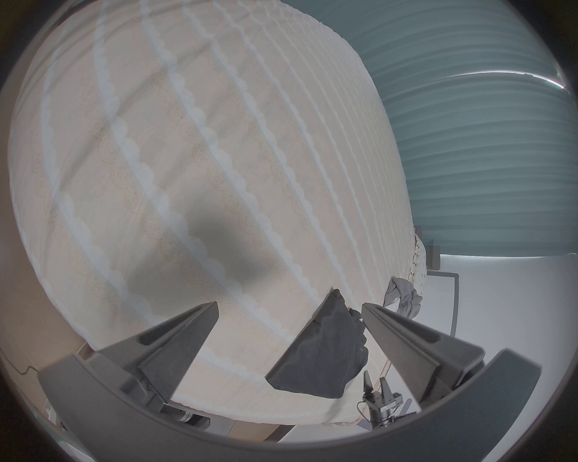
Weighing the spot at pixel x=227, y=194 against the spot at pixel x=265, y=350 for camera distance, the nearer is the spot at pixel x=227, y=194.
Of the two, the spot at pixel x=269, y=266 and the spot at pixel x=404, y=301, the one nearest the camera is the spot at pixel x=269, y=266.
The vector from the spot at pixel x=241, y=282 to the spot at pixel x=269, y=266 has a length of 40 millimetres.
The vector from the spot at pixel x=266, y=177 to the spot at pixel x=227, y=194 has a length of 56 millimetres.
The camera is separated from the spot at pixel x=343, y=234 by 305 millimetres.
